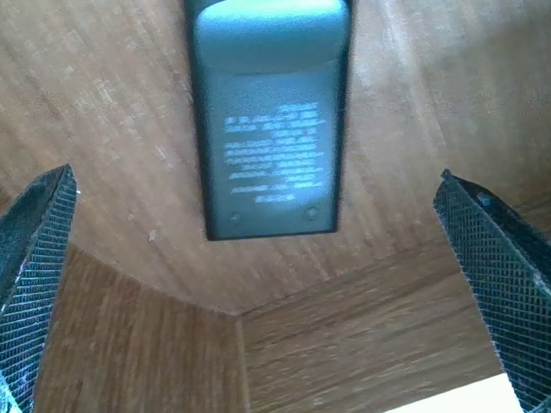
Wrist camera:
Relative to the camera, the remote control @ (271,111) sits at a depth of 16 centimetres.
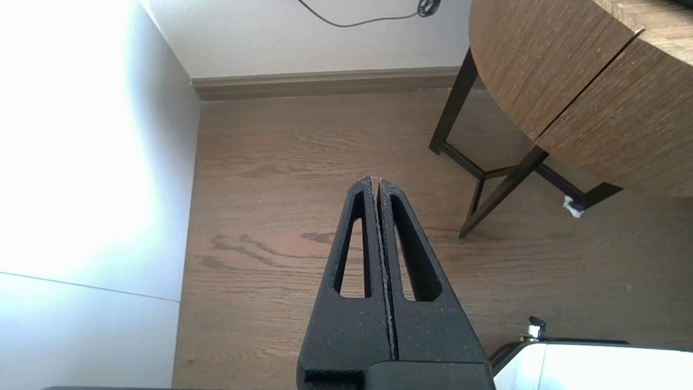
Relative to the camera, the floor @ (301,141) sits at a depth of 87 centimetres.
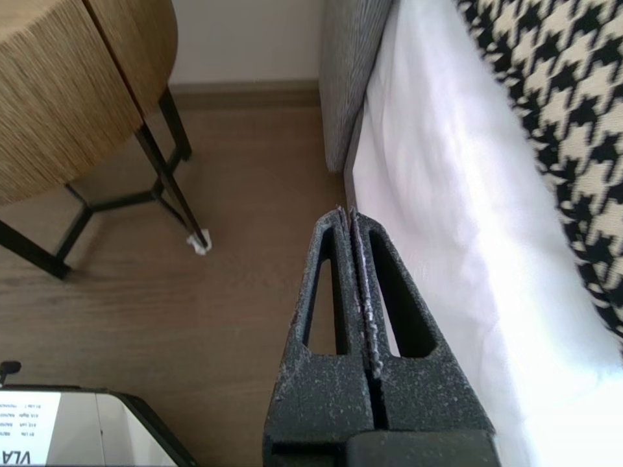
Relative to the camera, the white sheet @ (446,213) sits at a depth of 31 centimetres.
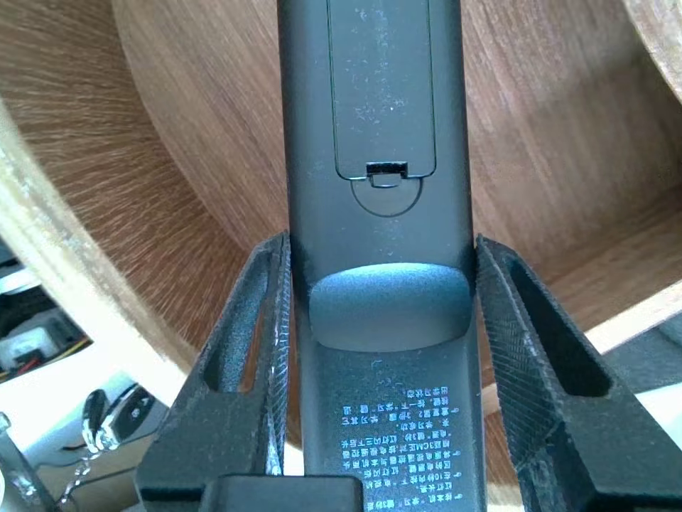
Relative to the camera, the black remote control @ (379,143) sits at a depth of 11 centimetres.
